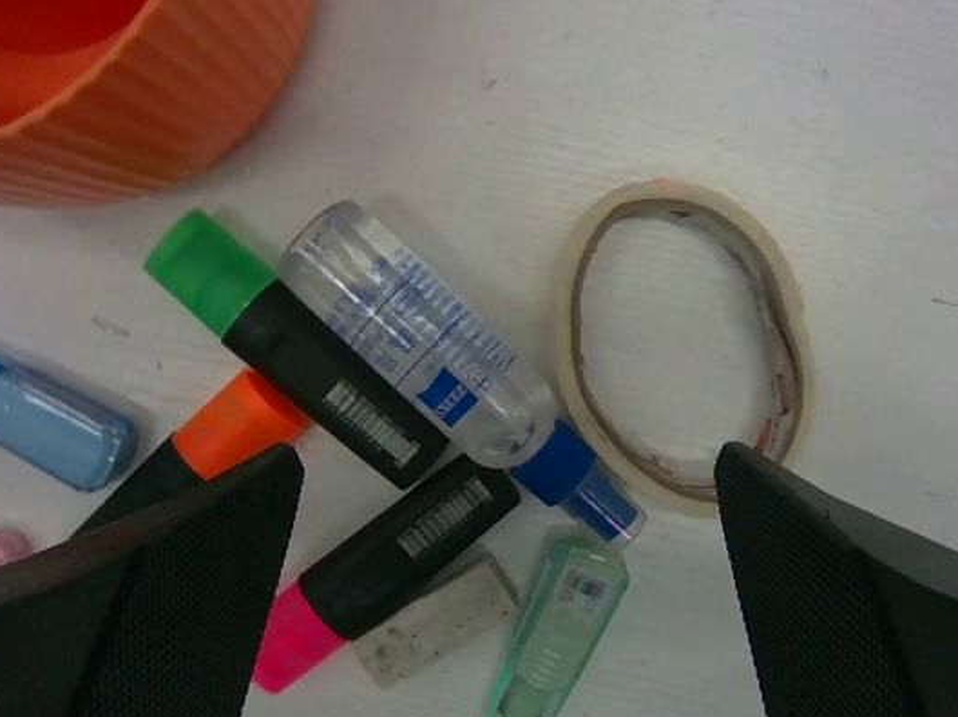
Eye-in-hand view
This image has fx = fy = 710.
If your gaze crosses the photo side to side and lands on the blue-ended highlighter at (47, 422) earlier than the orange highlighter at (249, 417), which edge is it heading toward, right or left?
(a) right
(b) left
a
Which horizontal direction in the camera image points from the orange highlighter at (249, 417) toward the blue-ended highlighter at (47, 422): left or right?
(a) right
(b) left
b
